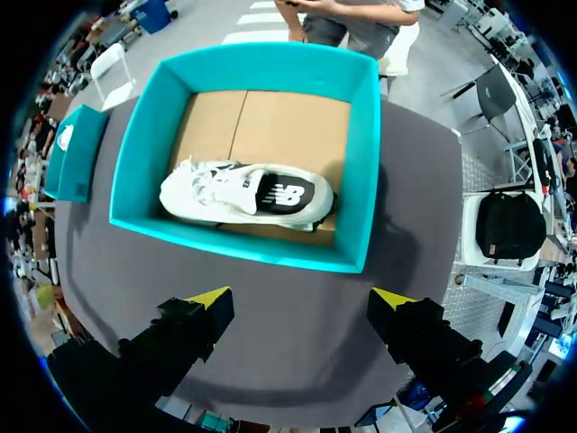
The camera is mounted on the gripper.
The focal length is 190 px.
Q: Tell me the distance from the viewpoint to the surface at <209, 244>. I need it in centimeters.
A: 18.9 cm
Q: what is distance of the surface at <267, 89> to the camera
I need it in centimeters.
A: 30.8 cm
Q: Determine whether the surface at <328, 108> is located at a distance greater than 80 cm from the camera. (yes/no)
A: no
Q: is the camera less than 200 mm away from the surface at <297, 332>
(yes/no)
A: no
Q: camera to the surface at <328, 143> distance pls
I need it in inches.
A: 12.6 in
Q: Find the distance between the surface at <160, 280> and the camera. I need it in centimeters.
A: 32.4 cm
